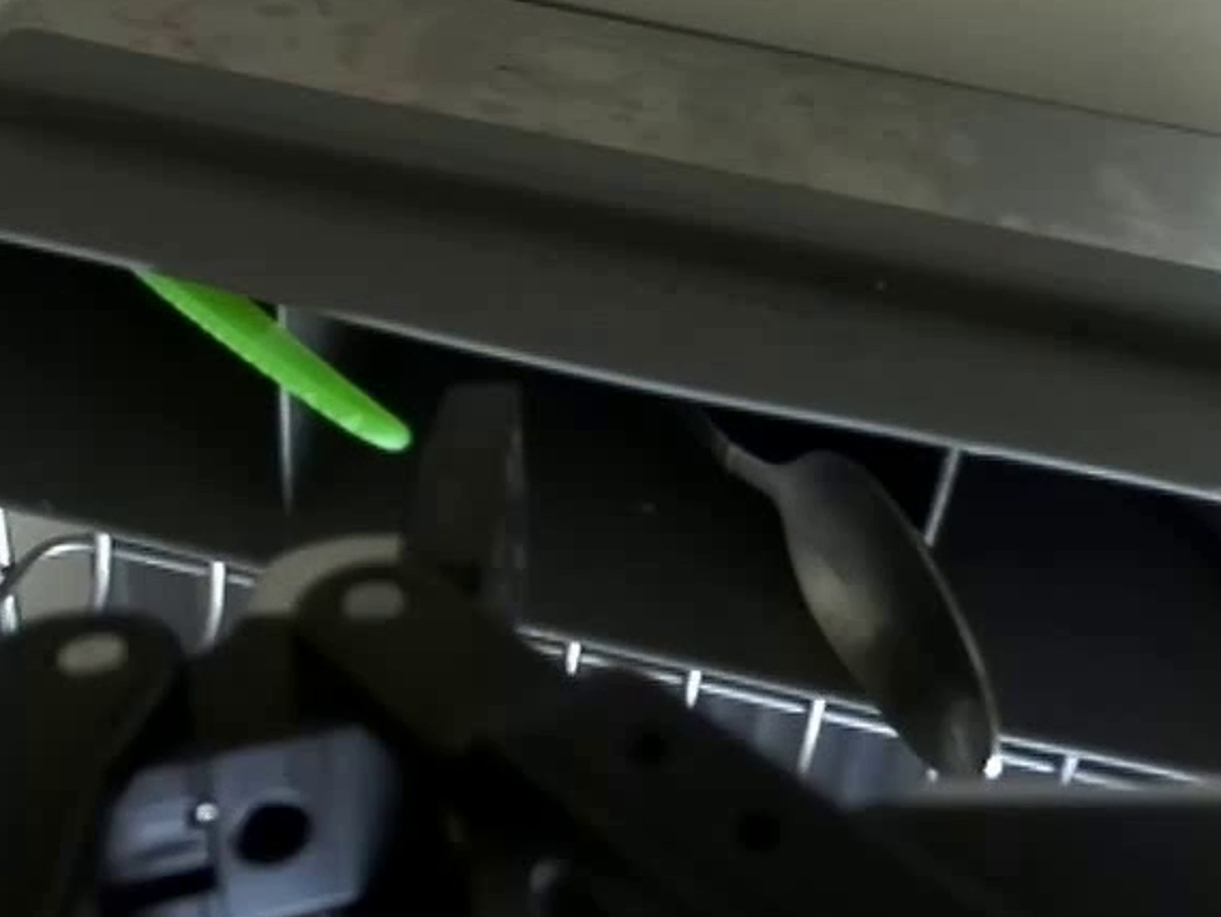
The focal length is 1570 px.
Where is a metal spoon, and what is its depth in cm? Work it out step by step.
Pixel: (866, 570)
Edge pixels: (810, 609), (920, 538)
Apparent span = sqrt((920 - 810)^2 + (609 - 538)^2) = 131 px
Actual span ≈ 2.0 cm
Distance from the camera = focal length * actual span / apparent span = 1570 * 2.0 / 131 = 24.0 cm
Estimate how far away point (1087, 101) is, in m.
0.340
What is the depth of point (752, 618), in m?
0.231
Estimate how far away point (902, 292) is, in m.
0.212
